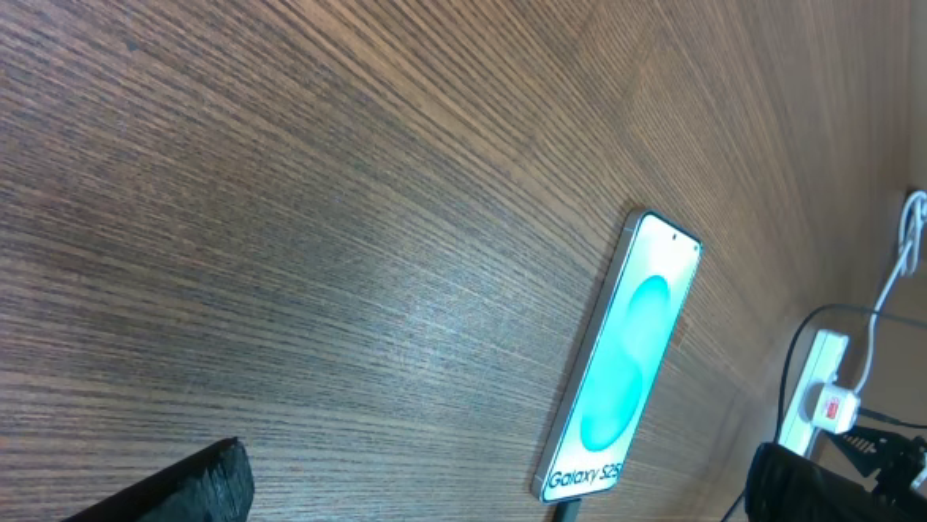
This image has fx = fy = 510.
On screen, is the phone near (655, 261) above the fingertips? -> yes
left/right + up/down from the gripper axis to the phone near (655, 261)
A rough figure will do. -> right 72 millimetres; down 26 millimetres
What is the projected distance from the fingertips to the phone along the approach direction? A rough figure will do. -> approximately 157 millimetres
